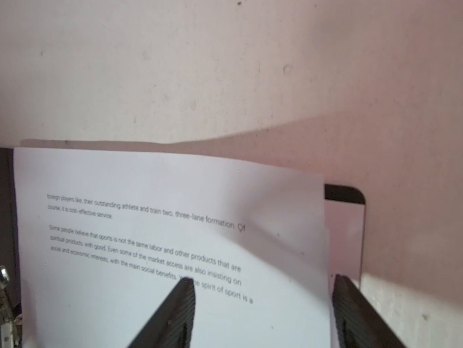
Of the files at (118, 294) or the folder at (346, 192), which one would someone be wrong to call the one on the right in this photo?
The files
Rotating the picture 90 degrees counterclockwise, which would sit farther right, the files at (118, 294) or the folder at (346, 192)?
The files
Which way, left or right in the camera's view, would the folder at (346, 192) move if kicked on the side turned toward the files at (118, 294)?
Right
